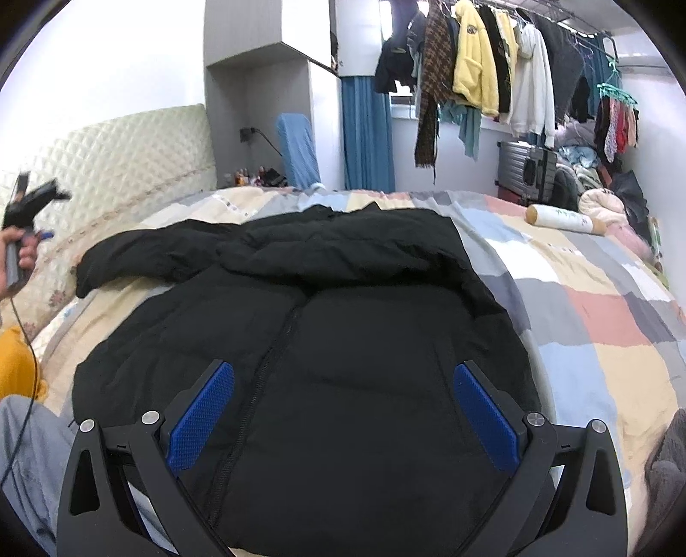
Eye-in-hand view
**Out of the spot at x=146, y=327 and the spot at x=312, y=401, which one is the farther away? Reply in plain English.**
Comparing how far the spot at x=146, y=327 and the spot at x=312, y=401 are from the camera, the farther is the spot at x=146, y=327.

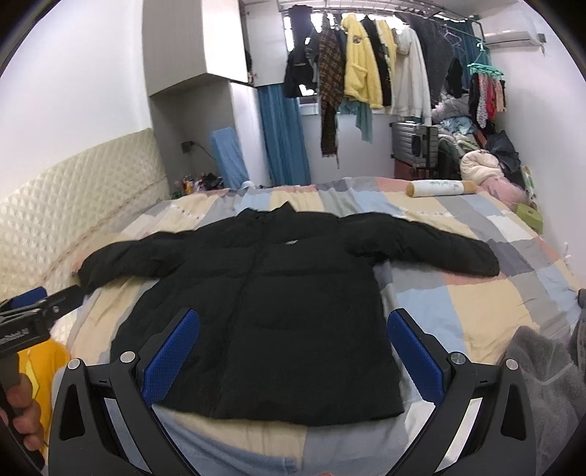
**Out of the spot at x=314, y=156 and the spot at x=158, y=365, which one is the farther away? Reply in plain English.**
Comparing how far the spot at x=314, y=156 and the spot at x=158, y=365 are from the camera, the farther is the spot at x=314, y=156.

